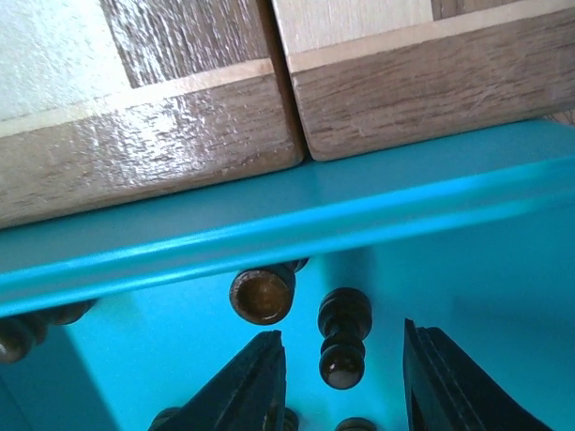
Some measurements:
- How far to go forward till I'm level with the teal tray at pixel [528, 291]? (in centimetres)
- Still 2.4 centimetres.
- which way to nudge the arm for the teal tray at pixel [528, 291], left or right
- The teal tray at pixel [528, 291]? right.
